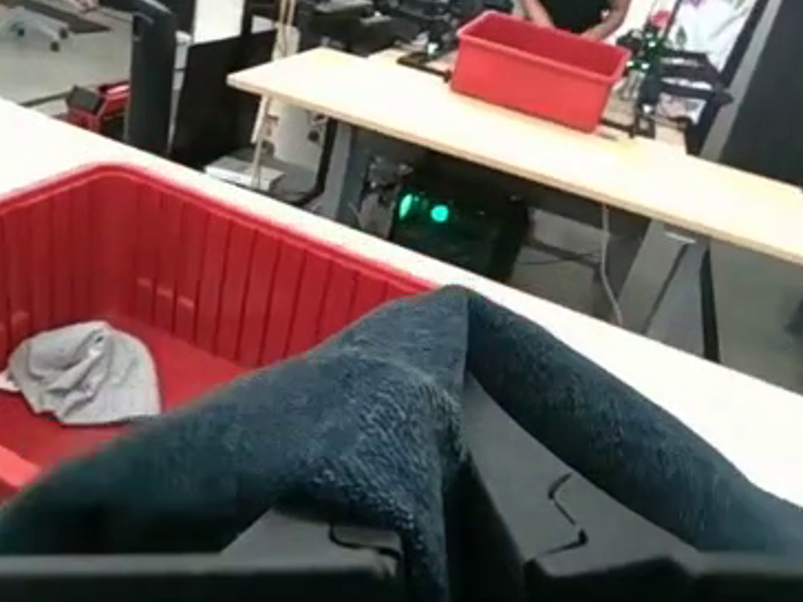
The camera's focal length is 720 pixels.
- Compared to 30 cm, is the small grey cloth wider? (yes/no)
= no
- Where along the depth axis is the small grey cloth, counting from the camera? [centimeters] Just the number.
= 77.4
